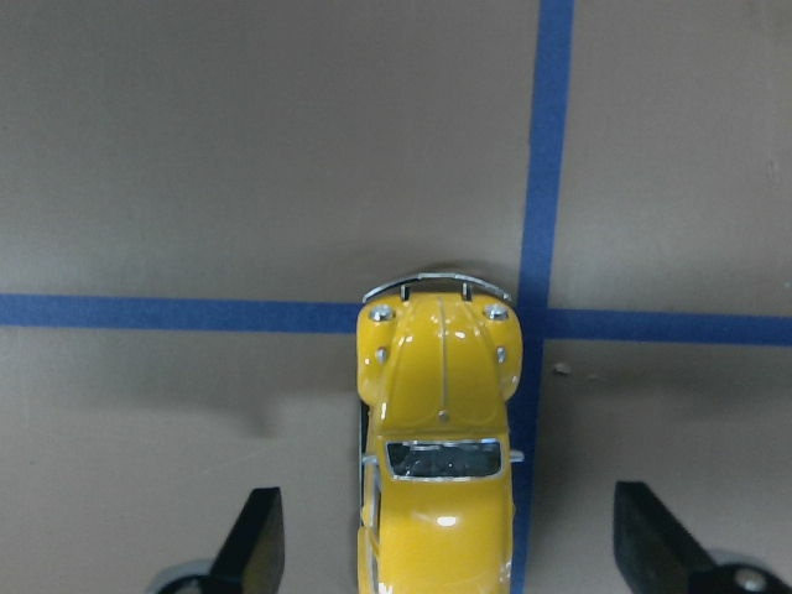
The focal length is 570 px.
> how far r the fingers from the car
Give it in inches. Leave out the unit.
1.7
